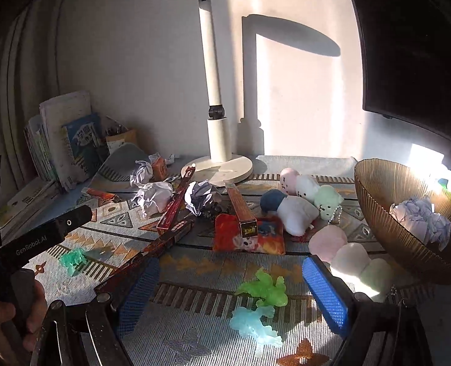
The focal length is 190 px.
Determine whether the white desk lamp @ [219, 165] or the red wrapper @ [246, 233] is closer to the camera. red wrapper
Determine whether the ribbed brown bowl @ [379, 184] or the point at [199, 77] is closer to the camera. ribbed brown bowl @ [379, 184]
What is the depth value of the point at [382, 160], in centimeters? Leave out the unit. 25.4
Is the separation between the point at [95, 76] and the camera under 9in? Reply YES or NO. NO
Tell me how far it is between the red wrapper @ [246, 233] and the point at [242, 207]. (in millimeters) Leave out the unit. 41
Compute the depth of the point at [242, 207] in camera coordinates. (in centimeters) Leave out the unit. 22.2
